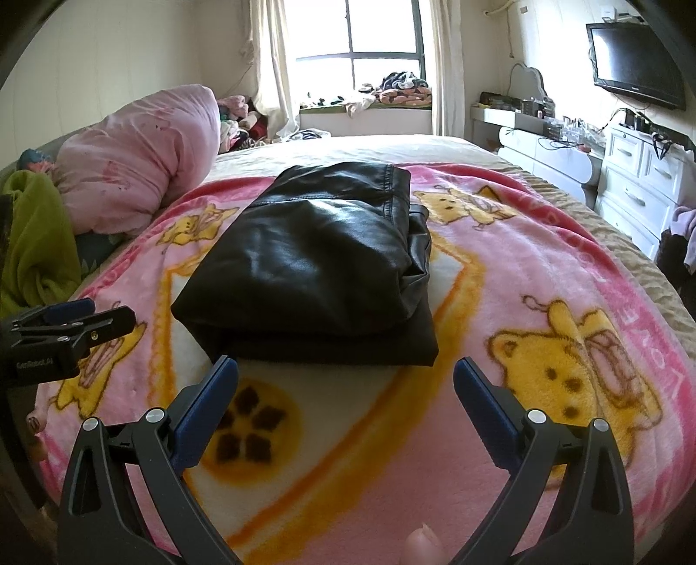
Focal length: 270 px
Guess how far pixel x=162, y=360 is from the lens. Give it in inches. Answer: 8.6 inches.
What's the length of the vector from pixel x=283, y=69 to pixel x=162, y=360, in inches? Answer: Estimated: 109.7 inches.
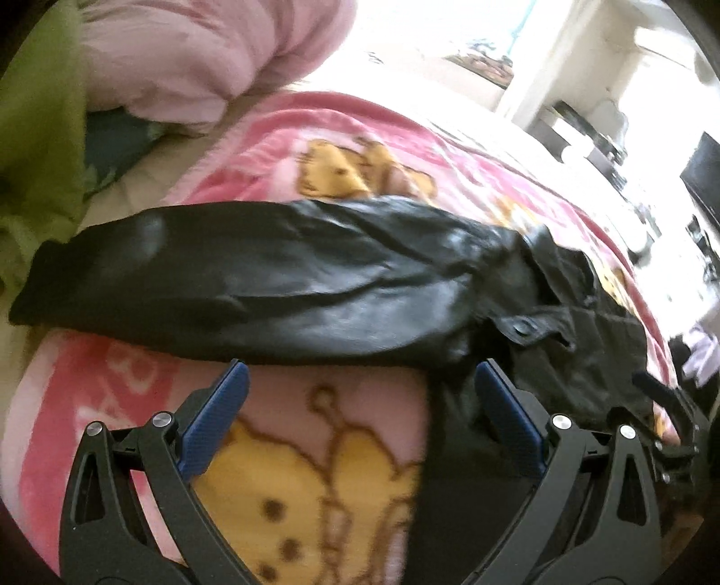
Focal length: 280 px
Guess how far pixel x=325, y=259 is from the lens. Give it in inches. Answer: 8.1 inches.
What's the length of the vector from pixel x=181, y=118 to pixel x=422, y=277, in inches? Answer: Estimated: 15.4 inches.
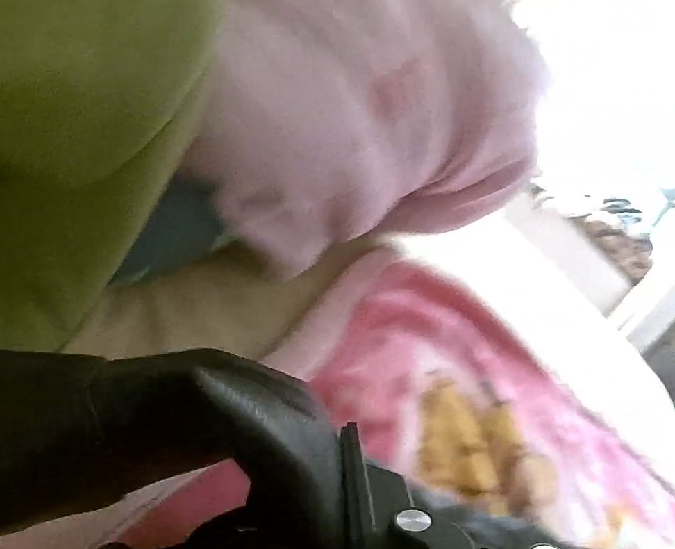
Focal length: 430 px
Guess how far pixel x=664, y=483 is from the lens. Give it in inches. Answer: 23.0 inches.
What's the length of the vector from pixel x=198, y=38 to pixel x=517, y=338, in inches? Answer: Estimated: 22.5 inches.
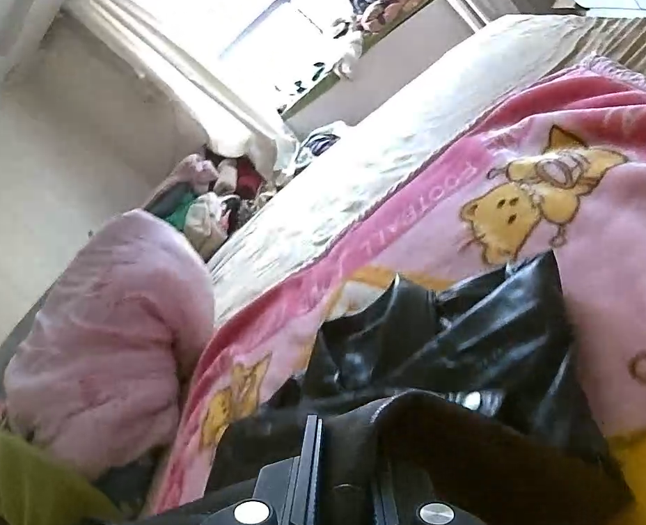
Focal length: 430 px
Guess how far pixel x=277, y=58 is from the lens. Give it in inches. Answer: 115.6 inches.
What's the length of the vector from pixel x=277, y=58 to pixel x=161, y=226, in inches? Answer: Estimated: 93.5 inches.
